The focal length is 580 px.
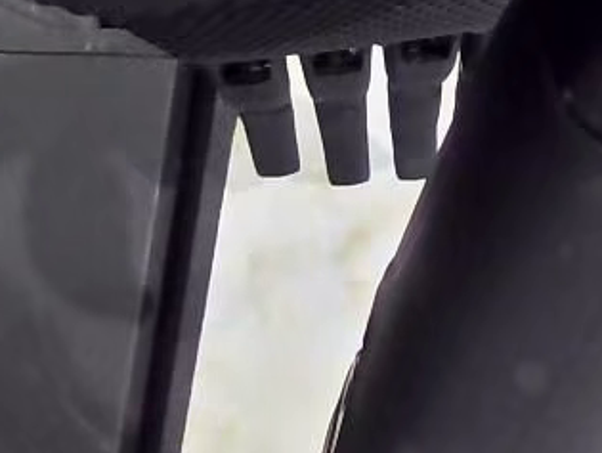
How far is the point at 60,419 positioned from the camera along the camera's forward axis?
0.344 m

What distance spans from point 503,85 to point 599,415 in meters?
0.035

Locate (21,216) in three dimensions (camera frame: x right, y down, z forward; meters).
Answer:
(-0.162, -0.005, 0.375)

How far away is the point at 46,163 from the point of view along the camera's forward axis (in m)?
0.370

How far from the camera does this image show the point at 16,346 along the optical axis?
1.199ft

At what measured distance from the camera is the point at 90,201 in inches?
13.81

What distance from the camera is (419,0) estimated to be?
7.1 centimetres

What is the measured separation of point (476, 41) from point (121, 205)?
0.891ft

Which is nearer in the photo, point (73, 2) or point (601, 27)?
point (601, 27)

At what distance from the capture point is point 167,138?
0.330 metres

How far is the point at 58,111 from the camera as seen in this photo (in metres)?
0.370

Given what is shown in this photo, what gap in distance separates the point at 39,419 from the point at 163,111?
18.3cm

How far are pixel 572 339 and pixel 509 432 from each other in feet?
0.045

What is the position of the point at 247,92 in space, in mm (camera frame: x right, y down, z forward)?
(-12, -31, 138)

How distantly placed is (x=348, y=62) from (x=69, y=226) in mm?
266

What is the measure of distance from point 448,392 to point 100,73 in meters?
0.343

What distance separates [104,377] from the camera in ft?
1.091

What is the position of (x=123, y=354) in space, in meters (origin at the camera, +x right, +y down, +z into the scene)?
(-0.092, 0.068, 0.328)

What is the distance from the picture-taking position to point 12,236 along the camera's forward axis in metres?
0.377
